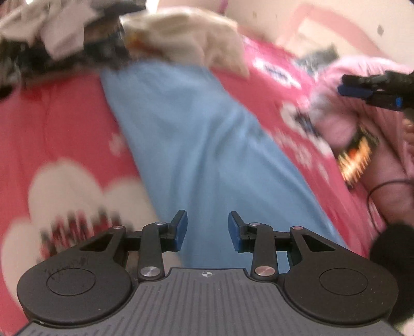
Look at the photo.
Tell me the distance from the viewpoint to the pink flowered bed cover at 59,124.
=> 20.7 cm
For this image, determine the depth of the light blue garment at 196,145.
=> 25.7 cm
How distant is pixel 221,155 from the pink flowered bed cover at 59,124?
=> 23.8 cm
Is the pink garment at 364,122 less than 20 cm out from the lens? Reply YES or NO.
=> NO
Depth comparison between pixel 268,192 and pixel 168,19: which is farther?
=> pixel 168,19
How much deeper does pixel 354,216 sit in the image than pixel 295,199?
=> 4.1 cm
